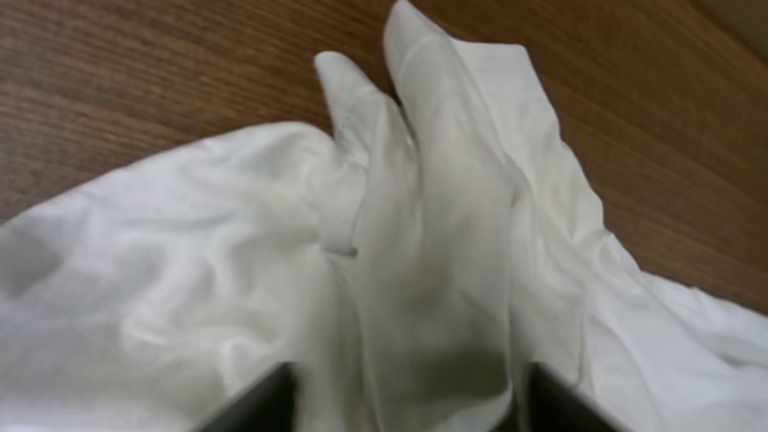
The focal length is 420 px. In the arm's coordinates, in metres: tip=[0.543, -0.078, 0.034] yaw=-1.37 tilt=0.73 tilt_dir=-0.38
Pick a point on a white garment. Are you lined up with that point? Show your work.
White garment: pixel (392, 254)
Where the gripper would land if lowered straight down: (406, 380)
Error right in the image ≈ -0.003 m
Error up in the image ≈ 0.029 m
Image right, in the arm's axes = (cos(yaw), sin(yaw)) = (cos(-1.37), sin(-1.37)) = (0.199, -0.980)
Image up, in the arm's axes = (-sin(yaw), cos(yaw)) = (0.980, 0.199)
Move = error right × image right + error up × image up = -0.003 × (0.199, -0.980) + 0.029 × (0.980, 0.199) = (0.028, 0.009) m
Target = tip + move = (0.543, -0.078) + (0.028, 0.009) = (0.571, -0.069) m
Distance to move = √(0.028² + 0.009²) = 0.029 m
Lined up (within 0.02 m)? 0.029 ≥ 0.02, so no
